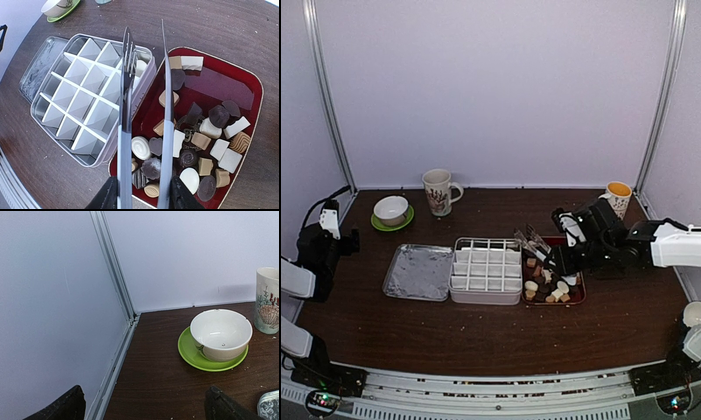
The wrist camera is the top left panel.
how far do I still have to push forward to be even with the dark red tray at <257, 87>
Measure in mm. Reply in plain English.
Looking down the gripper's axis, the fingertips are behind the dark red tray at <257, 87> by 113 mm.
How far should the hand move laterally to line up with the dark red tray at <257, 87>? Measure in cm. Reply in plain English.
Compared with the fingertips, the dark red tray at <257, 87> sits off to the side by 17.8 cm right.
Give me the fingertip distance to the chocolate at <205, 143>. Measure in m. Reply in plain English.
The distance from the fingertips to the chocolate at <205, 143> is 0.113 m.
